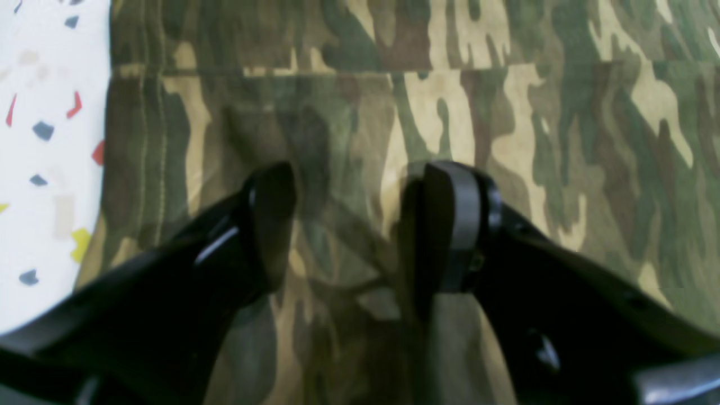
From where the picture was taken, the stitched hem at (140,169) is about 0.120 m away.
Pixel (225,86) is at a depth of 0.125 m.
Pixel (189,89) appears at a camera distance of 0.125 m.
